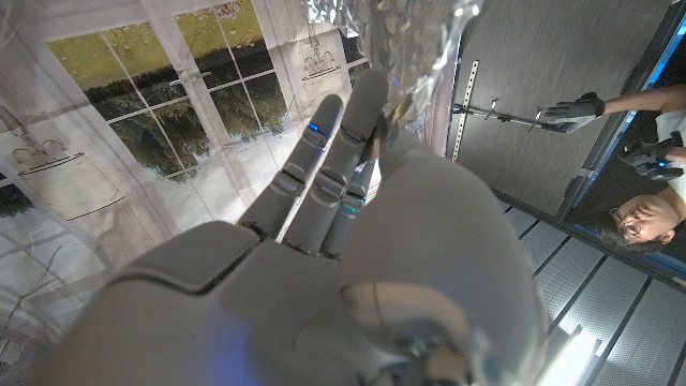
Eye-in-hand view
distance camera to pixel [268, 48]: 52 centimeters.
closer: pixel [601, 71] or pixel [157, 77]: Pixel [157, 77].
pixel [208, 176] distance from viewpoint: 57 centimeters.
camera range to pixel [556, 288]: 145 centimeters.
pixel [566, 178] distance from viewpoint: 157 centimeters.
